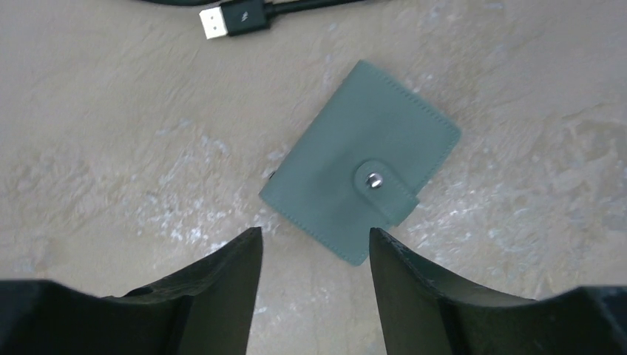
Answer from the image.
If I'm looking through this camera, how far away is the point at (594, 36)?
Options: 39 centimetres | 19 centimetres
19 centimetres
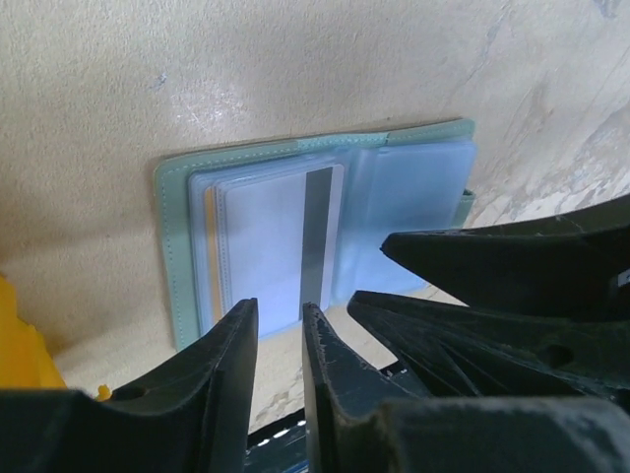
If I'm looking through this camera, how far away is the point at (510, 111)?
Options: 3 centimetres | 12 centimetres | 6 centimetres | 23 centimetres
23 centimetres
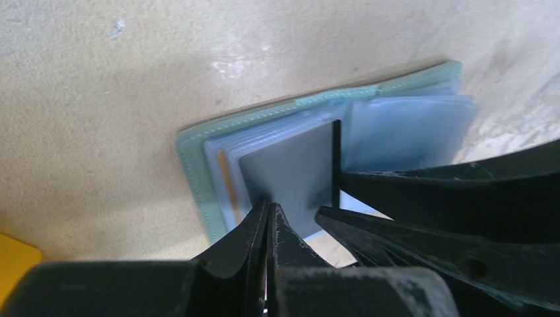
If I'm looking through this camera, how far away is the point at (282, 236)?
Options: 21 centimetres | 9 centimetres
9 centimetres
